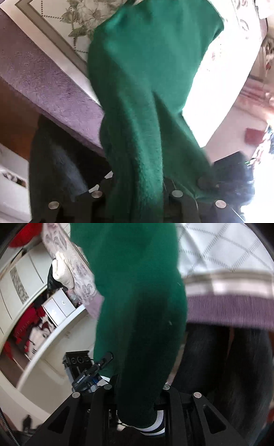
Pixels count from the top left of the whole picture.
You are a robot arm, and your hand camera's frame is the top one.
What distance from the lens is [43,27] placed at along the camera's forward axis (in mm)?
190

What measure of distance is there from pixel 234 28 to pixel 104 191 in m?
0.836

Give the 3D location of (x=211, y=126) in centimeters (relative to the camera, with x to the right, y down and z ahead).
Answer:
(40.0, 7.4, 69.7)

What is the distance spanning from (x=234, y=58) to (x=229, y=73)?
0.324 feet

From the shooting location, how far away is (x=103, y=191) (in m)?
0.077

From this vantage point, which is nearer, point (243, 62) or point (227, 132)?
point (243, 62)

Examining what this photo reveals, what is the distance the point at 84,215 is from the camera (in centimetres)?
5.4

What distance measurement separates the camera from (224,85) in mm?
628

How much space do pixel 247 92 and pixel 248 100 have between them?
5.40 inches

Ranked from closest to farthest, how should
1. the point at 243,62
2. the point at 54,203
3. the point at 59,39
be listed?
the point at 54,203 < the point at 59,39 < the point at 243,62

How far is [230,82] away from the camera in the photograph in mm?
654

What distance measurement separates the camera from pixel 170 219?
2.40 inches

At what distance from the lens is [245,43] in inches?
25.01

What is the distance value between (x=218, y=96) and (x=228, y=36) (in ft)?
1.015

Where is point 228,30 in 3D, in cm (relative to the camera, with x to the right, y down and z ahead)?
(41.6, -39.4, 48.9)

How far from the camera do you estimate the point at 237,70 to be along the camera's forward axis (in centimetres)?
66.9

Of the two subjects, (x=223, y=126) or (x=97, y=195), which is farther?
(x=223, y=126)

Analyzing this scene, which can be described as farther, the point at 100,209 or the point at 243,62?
the point at 243,62

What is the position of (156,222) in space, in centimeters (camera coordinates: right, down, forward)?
(1.0, 5.8, 5.9)

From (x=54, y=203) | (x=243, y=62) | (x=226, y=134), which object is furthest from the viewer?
(x=226, y=134)

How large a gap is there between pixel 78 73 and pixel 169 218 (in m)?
0.274

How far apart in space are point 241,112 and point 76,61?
6.785 feet

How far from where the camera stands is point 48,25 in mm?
194
